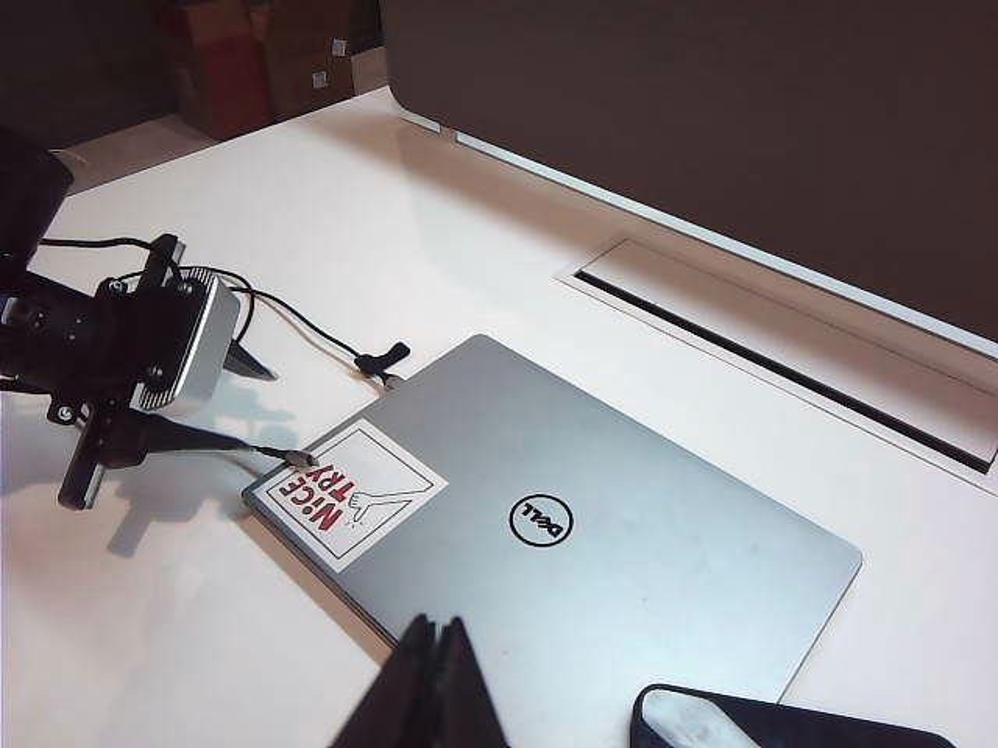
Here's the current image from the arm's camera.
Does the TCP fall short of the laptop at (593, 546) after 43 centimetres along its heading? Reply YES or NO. NO
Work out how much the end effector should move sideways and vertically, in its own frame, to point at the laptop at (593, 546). 5.6 centimetres to the right and 23.6 centimetres down
